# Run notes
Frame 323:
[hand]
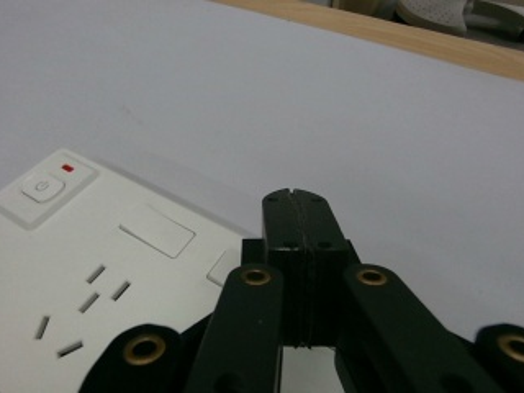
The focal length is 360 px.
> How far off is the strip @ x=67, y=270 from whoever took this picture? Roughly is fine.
The strip @ x=67, y=270 appears at a camera distance of 13 centimeters.
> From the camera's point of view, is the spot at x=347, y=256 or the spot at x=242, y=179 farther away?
Seen from the camera, of the spot at x=242, y=179 and the spot at x=347, y=256 the further one is the spot at x=242, y=179.
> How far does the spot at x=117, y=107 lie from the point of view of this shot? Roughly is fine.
In this image, the depth of the spot at x=117, y=107 is roughly 24 centimeters.
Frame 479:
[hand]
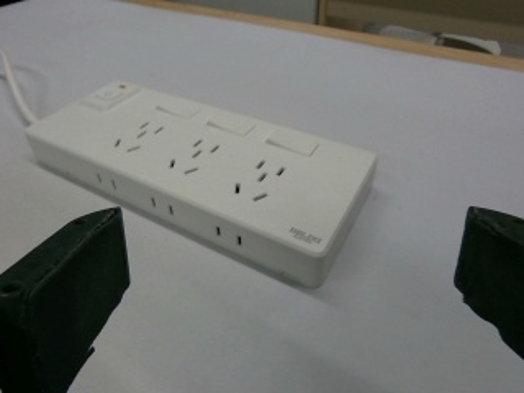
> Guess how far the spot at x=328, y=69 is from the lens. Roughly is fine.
Along the camera's viewing axis, the spot at x=328, y=69 is 35 centimeters out.
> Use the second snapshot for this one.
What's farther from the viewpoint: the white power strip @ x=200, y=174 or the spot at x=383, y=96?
Of the two, the white power strip @ x=200, y=174 and the spot at x=383, y=96, the farther is the spot at x=383, y=96.
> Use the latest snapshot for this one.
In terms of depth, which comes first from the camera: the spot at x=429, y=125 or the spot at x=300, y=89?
Checking the spot at x=429, y=125 against the spot at x=300, y=89, the one with less depth is the spot at x=429, y=125.
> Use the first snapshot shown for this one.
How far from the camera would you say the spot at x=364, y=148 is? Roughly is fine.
From where the picture was taken, the spot at x=364, y=148 is about 21 centimeters away.
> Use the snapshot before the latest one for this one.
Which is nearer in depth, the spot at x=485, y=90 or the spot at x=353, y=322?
Of the spot at x=485, y=90 and the spot at x=353, y=322, nearest the camera position is the spot at x=353, y=322.
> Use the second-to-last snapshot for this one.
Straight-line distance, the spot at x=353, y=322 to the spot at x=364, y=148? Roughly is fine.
The direct distance between the spot at x=353, y=322 and the spot at x=364, y=148 works out to 16 centimeters.
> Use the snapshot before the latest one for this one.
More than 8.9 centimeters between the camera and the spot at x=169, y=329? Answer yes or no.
no
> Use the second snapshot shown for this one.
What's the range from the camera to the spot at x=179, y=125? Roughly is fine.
The camera's distance to the spot at x=179, y=125 comes out to 23 centimeters.
